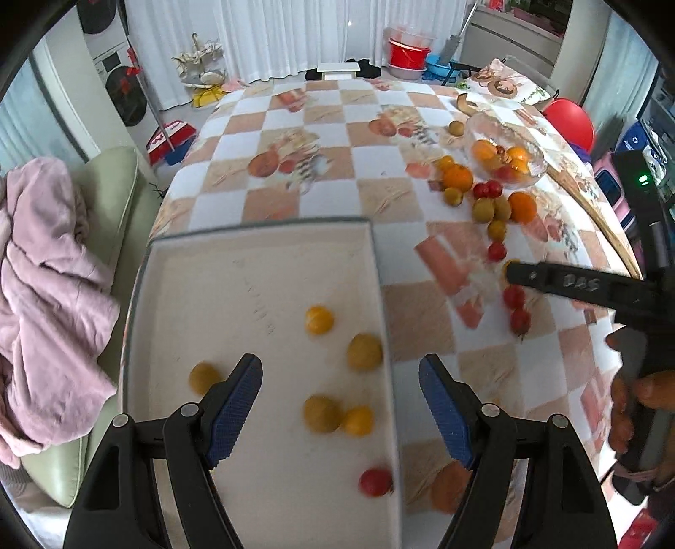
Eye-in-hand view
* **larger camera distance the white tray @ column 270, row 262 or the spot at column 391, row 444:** the white tray @ column 270, row 262
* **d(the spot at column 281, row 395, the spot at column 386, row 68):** 2478 mm
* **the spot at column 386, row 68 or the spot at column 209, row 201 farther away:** the spot at column 386, row 68
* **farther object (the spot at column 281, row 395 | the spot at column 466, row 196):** the spot at column 466, row 196
